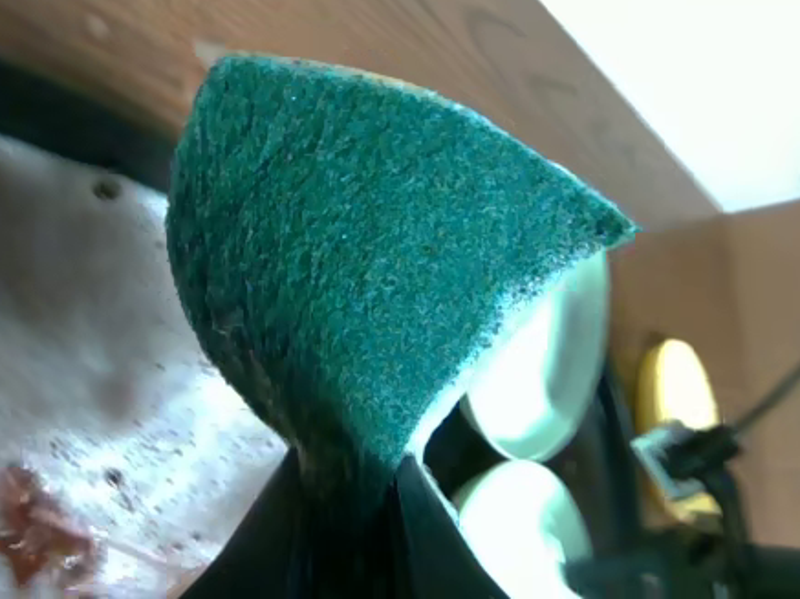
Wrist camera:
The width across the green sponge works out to 0.059 metres.
